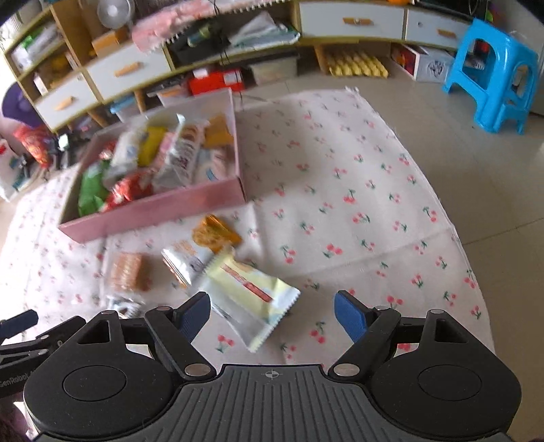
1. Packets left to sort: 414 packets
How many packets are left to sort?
414 packets left
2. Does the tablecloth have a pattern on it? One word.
Yes
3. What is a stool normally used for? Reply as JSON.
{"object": "stool", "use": "sitting on"}
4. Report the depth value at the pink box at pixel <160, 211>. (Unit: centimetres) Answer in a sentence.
The pink box at pixel <160, 211> is at a depth of 25.5 centimeters.
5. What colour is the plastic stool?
The plastic stool is blue.
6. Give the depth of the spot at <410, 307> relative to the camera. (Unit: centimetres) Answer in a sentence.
The scene depth at the spot at <410, 307> is 19.1 centimeters.
